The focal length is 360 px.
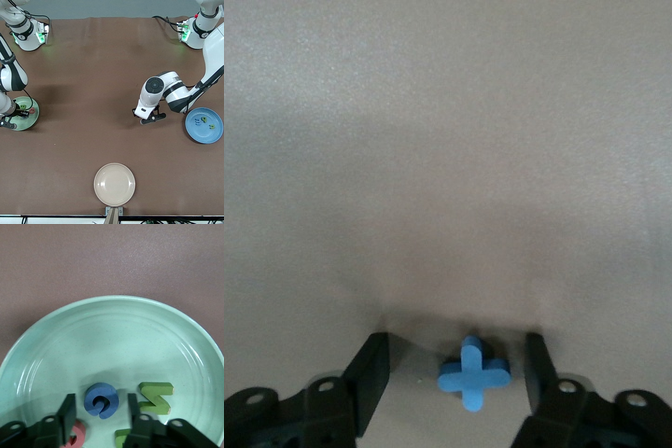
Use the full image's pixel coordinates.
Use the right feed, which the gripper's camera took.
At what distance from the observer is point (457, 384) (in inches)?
5.75

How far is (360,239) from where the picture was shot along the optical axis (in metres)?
0.149

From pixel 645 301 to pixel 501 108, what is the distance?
0.096 meters

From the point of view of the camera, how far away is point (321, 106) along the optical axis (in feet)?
0.463

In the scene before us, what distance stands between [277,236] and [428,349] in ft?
0.254

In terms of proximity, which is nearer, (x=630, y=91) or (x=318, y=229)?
(x=630, y=91)

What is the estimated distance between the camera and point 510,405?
154 mm

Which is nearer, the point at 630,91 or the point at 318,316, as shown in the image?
the point at 630,91

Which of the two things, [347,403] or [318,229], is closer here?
[347,403]

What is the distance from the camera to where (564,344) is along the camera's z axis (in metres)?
0.147

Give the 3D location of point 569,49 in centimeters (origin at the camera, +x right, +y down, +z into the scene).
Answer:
(4.4, -6.4, 12.9)

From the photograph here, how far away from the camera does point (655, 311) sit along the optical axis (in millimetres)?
141

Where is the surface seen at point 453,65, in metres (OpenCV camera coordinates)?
(0.002, -0.059, 0.134)

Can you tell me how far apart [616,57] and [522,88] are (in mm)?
36

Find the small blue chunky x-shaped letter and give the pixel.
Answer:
(472, 372)

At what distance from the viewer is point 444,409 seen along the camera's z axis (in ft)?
0.517

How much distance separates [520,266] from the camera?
14.4 cm

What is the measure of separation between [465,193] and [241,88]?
9.3 cm
